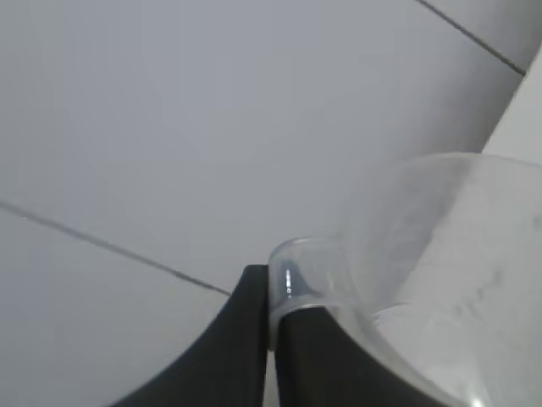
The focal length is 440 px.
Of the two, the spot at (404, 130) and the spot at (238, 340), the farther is the spot at (404, 130).
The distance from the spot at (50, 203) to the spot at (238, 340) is 42.8 cm.
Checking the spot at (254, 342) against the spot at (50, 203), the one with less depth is the spot at (254, 342).
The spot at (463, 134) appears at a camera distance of 53.8 cm.
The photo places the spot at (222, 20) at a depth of 44.4 cm.
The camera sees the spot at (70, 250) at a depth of 45.7 cm.
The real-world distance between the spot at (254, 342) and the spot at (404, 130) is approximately 47.5 cm.
